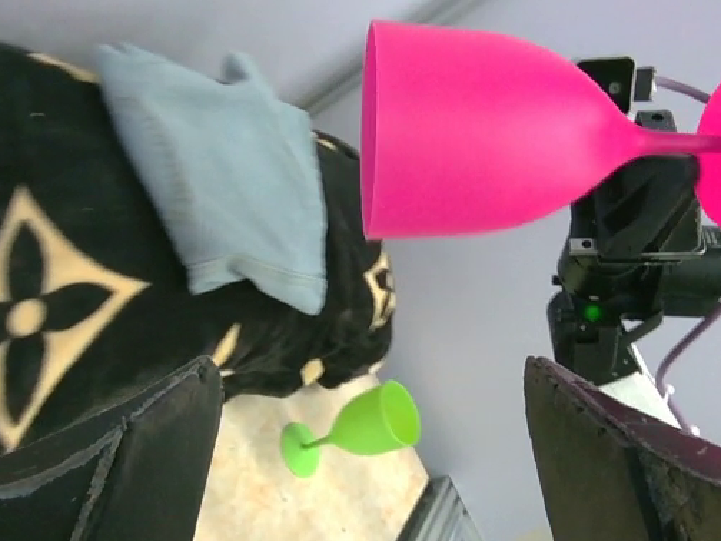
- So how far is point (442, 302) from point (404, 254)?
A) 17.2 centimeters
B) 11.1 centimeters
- B)
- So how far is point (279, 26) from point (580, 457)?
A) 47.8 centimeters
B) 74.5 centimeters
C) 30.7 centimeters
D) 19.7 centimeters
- B)
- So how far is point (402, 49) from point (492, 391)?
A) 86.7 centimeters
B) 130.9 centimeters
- A)
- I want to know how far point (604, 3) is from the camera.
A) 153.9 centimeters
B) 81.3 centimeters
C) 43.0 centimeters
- B)
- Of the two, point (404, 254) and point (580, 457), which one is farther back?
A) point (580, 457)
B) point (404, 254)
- B)
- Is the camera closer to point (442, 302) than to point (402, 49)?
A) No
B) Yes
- A)
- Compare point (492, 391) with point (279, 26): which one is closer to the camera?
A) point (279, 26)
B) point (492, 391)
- A)
